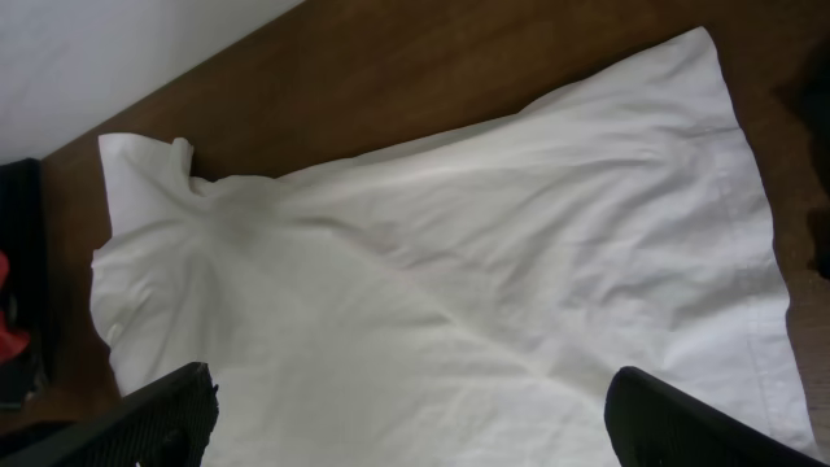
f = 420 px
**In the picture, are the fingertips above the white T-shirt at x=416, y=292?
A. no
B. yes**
A

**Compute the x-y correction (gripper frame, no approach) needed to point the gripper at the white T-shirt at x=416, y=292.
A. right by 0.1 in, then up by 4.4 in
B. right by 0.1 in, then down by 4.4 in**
B

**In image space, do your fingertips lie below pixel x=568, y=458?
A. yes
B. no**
B

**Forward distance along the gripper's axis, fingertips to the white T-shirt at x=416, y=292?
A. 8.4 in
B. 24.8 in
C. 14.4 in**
A

